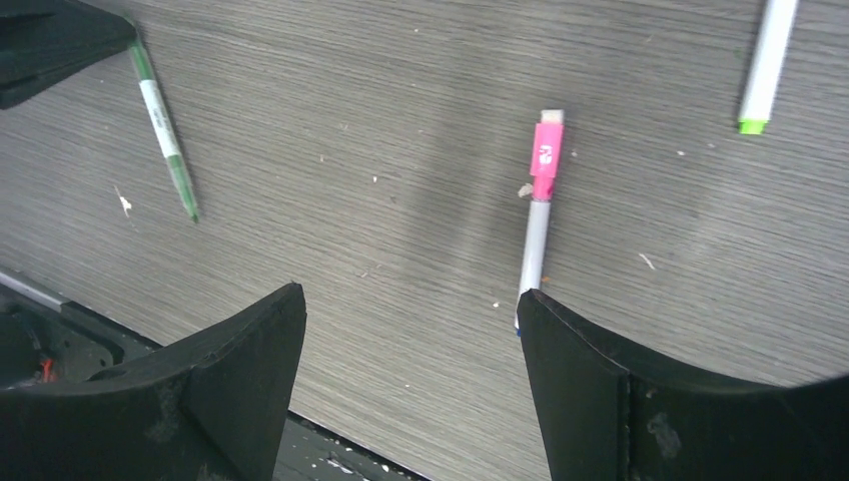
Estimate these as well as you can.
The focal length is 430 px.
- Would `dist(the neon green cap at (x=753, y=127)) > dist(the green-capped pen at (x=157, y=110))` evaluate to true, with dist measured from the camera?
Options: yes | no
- no
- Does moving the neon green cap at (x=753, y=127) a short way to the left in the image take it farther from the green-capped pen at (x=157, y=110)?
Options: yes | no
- no
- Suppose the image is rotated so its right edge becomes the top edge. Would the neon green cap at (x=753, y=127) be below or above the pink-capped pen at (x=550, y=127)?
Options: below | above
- above
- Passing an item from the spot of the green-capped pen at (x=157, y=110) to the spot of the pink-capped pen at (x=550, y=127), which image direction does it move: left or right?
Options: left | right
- right
